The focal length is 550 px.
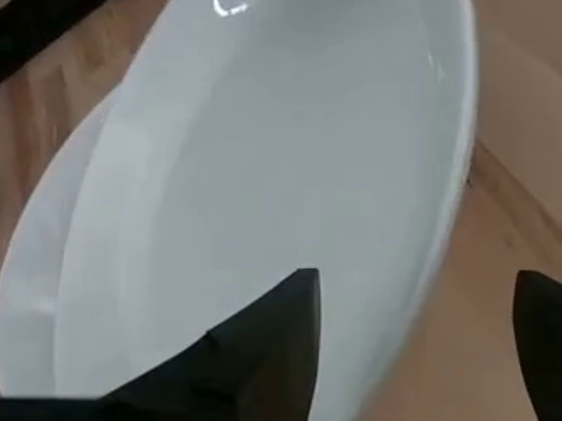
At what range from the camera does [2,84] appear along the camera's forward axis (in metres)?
0.46

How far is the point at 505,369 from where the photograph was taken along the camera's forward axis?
0.17 metres

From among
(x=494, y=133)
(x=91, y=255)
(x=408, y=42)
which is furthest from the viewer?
(x=91, y=255)

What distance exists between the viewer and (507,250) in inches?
7.53

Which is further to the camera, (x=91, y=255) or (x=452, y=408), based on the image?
(x=91, y=255)

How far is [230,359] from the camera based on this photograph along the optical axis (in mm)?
69

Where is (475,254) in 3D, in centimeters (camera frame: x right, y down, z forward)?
(7.3, 1.6, 19.7)

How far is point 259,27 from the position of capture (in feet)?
0.73

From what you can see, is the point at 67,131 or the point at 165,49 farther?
the point at 67,131

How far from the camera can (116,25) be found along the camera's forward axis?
16.37 inches

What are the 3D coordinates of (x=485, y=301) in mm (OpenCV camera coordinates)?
(73, 33, 187)

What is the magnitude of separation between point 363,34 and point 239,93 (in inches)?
2.66

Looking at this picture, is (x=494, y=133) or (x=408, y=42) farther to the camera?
(x=494, y=133)

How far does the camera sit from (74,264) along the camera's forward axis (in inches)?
10.44

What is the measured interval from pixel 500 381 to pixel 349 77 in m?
0.11

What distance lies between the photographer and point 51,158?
373 mm

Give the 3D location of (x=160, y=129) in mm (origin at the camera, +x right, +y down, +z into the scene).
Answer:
(-55, -37, 258)

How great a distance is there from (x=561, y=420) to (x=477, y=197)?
0.456 ft

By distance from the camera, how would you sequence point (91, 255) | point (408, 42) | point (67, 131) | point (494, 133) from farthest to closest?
point (67, 131)
point (91, 255)
point (494, 133)
point (408, 42)

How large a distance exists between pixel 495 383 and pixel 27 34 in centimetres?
43.1

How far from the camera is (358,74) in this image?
172 millimetres

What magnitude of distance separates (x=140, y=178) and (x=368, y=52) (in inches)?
5.30

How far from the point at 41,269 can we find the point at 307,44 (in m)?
0.18
